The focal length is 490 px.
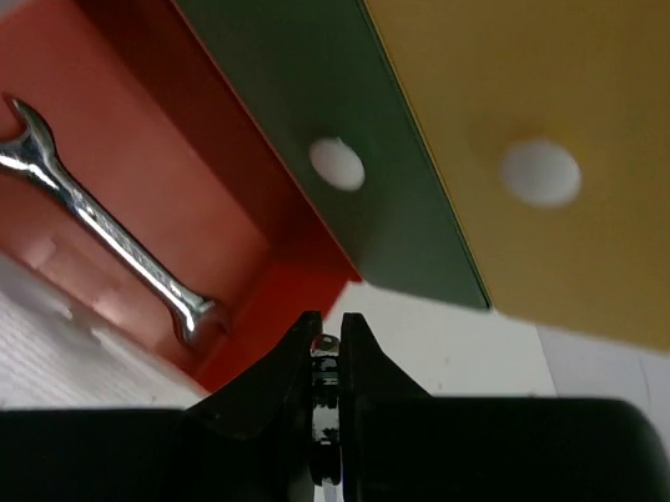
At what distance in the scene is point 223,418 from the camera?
0.230ft

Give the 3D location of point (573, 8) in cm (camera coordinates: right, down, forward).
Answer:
(4.7, -4.8, 9.5)

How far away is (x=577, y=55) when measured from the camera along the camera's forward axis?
4.01 inches

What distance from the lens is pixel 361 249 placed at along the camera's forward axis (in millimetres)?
222

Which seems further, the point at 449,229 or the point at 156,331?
the point at 156,331

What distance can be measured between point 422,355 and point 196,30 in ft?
1.193

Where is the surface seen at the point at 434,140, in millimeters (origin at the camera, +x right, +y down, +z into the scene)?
(29, -32, 142)

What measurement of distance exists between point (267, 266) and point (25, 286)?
12.7cm

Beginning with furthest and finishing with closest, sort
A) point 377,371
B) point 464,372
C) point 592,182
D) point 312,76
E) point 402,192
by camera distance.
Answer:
point 464,372
point 402,192
point 312,76
point 592,182
point 377,371

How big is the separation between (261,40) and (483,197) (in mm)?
83

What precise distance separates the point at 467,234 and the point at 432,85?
5.9 cm

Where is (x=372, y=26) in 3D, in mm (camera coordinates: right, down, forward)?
(9, -56, 124)

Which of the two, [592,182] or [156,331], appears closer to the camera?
[592,182]

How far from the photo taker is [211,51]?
16.7 cm

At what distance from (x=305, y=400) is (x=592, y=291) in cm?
10.7

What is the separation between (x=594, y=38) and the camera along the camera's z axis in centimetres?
9.8

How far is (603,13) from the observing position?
0.093m

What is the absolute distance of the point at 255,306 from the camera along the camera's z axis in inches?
11.17

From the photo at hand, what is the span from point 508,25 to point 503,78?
13 mm

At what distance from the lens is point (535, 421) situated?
3.3 centimetres

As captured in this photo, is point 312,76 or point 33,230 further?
point 33,230

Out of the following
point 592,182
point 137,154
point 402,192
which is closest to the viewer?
point 592,182

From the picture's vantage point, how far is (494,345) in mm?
584
